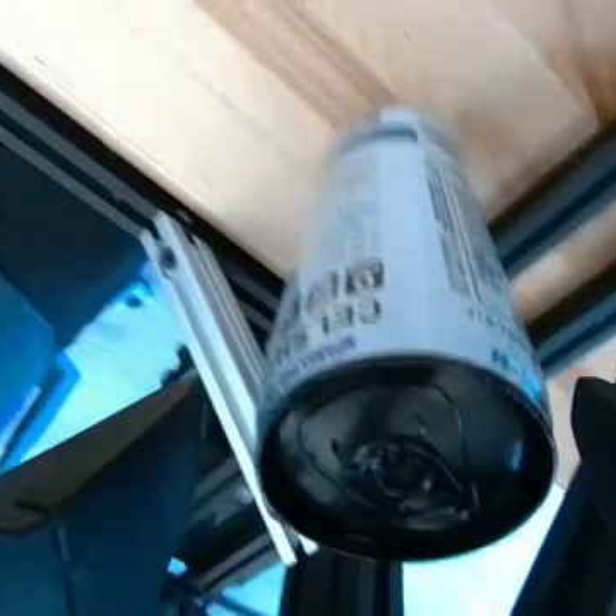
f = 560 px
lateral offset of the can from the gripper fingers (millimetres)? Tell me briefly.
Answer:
Something like 1 millimetre to the right.
